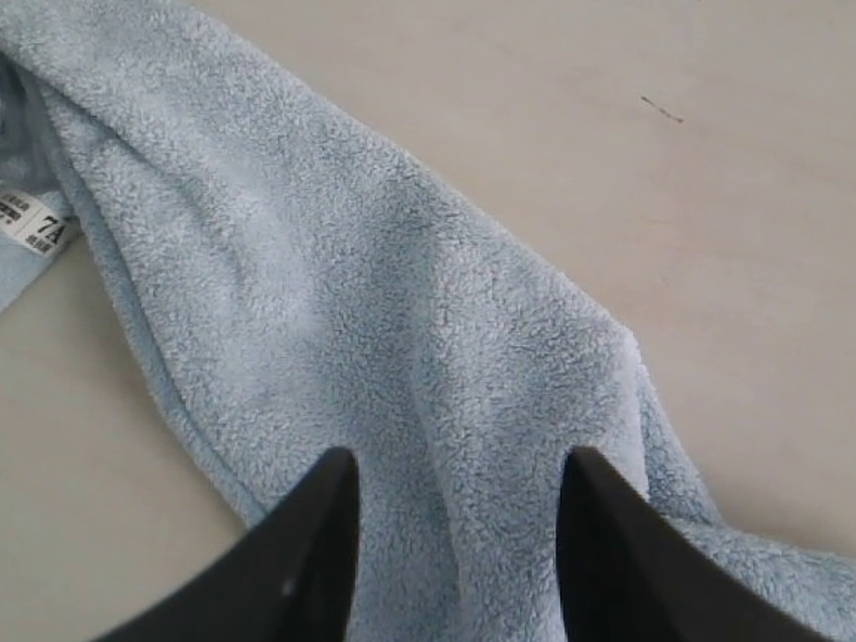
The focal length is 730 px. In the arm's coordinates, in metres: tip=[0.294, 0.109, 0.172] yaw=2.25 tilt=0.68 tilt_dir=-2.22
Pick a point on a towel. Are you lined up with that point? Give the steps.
Towel: at (364, 336)
Spot straight below the gripper: (540, 519)
Offset right in the picture: about -0.067 m
Offset up in the picture: about 0.070 m
Picture right, in the arm's axes = (cos(yaw), sin(yaw)) = (cos(2.25), sin(2.25)) = (-0.628, 0.778)
Picture up, in the arm's axes = (-sin(yaw), cos(yaw)) = (-0.778, -0.628)
Move = offset right * picture right + offset up * picture up = -0.067 * (-0.628, 0.778) + 0.070 * (-0.778, -0.628) = (-0.012, -0.096) m
Target = tip + move = (0.294, 0.109) + (-0.012, -0.096) = (0.282, 0.013) m
Distance to move = sqrt((-0.012)^2 + (-0.096)^2) = 0.097 m
Lined up (within 0.02 m)? 0.097 >= 0.02, so no
